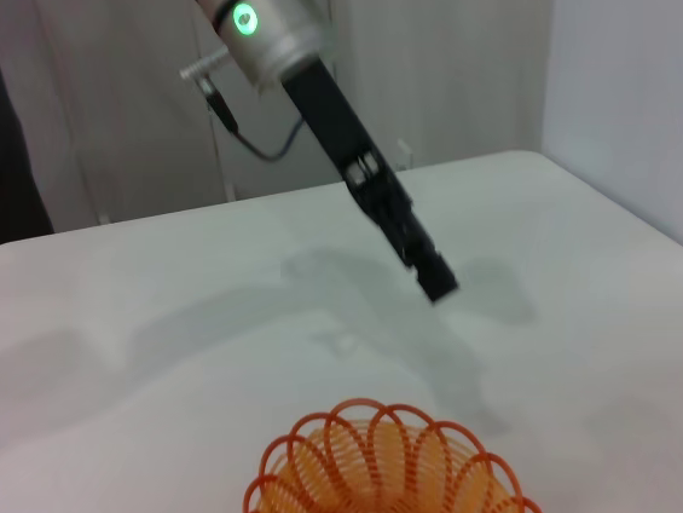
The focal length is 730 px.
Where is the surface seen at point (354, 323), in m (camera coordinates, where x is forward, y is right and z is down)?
(0.576, 0.010, 0.053)

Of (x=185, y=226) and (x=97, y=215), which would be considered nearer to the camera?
(x=185, y=226)

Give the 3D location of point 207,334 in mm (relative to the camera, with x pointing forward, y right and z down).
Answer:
(575, -105, 61)

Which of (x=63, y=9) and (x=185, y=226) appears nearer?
(x=185, y=226)

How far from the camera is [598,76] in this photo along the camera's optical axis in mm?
724

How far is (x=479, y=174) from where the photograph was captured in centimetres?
81.1

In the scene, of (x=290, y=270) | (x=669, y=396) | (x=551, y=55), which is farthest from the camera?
(x=551, y=55)

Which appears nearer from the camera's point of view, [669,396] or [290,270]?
[669,396]

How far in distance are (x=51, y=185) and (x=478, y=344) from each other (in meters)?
1.430

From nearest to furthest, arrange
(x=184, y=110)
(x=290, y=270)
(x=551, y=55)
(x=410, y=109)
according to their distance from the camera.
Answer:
(x=290, y=270)
(x=551, y=55)
(x=410, y=109)
(x=184, y=110)

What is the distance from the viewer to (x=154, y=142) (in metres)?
1.716

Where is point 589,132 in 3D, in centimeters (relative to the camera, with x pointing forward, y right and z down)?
(75.6, 25.6, -12.8)

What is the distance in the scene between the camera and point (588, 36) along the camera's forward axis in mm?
728

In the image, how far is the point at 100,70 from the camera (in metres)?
1.617

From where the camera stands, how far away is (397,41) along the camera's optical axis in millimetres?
1376

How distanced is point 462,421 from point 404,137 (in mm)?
1052

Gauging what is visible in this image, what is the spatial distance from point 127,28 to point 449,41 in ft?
2.483

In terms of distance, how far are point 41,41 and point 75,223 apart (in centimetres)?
42.8

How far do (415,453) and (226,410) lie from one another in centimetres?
15.3

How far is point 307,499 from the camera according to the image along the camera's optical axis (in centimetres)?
38.9

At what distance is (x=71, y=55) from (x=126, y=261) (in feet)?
3.513

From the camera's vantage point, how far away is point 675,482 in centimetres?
42.3

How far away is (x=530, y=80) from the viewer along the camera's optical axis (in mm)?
959
